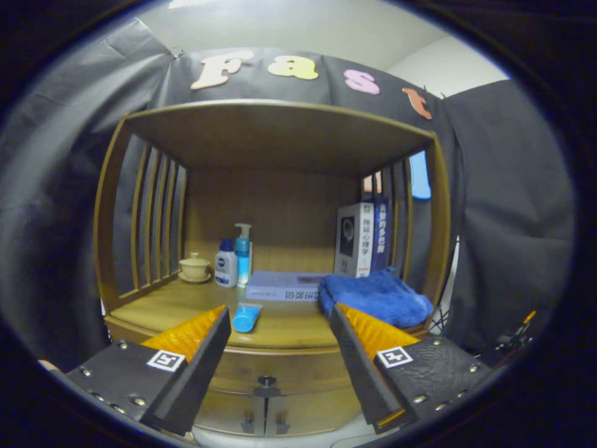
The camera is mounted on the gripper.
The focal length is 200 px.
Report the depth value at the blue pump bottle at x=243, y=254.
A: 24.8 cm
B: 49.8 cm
B
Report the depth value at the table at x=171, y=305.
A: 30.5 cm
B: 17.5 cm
A
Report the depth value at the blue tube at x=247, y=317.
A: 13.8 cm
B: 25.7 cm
B
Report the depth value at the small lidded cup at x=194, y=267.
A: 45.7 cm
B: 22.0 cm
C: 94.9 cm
A
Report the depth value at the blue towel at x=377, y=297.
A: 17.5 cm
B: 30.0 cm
B
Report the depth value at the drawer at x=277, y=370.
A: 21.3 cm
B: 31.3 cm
A
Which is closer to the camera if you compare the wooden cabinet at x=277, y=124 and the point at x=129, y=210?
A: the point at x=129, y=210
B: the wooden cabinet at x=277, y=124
B
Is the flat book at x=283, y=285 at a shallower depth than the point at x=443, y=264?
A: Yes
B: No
B
